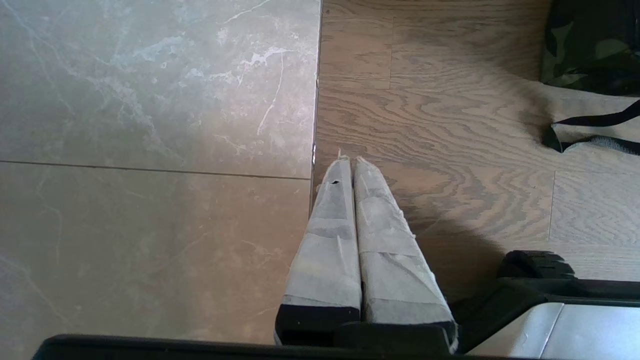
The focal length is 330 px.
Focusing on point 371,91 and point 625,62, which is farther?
point 371,91

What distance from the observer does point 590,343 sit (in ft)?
1.133

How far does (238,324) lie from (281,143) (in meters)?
0.353

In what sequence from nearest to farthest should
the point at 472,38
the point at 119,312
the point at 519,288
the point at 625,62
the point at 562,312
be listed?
the point at 562,312 → the point at 519,288 → the point at 625,62 → the point at 472,38 → the point at 119,312

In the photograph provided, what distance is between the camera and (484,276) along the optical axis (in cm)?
60.4

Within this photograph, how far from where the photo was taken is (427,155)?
23.35 inches

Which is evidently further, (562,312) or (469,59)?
(469,59)

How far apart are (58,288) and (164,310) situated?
8.86 inches

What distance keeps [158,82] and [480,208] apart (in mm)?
643

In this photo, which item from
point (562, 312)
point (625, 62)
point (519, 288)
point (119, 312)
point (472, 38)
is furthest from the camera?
point (119, 312)

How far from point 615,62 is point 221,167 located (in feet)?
2.050

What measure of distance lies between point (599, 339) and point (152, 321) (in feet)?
2.285

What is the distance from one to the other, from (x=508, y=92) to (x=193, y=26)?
58.9cm

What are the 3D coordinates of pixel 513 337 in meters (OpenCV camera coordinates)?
(0.208, 0.164, 0.346)

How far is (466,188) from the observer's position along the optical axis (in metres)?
0.595

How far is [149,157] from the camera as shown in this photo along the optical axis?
0.601 meters

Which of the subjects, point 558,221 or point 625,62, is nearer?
point 625,62

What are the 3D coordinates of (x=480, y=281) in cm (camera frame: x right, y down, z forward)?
(29.8, 18.0, 60.5)

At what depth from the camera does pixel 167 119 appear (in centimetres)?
59.7

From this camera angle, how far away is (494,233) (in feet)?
1.962

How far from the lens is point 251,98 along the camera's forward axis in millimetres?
593

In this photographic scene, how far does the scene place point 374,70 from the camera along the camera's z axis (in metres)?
0.587

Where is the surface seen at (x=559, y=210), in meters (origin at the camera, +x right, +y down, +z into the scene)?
(0.440, 0.046, 0.592)
